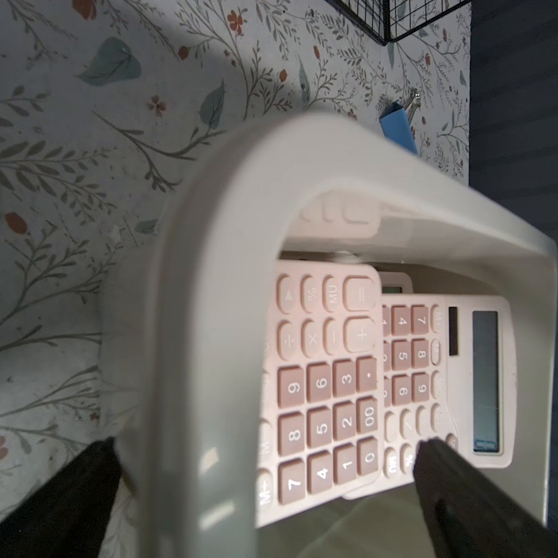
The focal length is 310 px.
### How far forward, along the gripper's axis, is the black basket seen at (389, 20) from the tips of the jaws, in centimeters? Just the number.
33.9

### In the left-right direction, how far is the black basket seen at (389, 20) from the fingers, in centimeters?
right 13.1

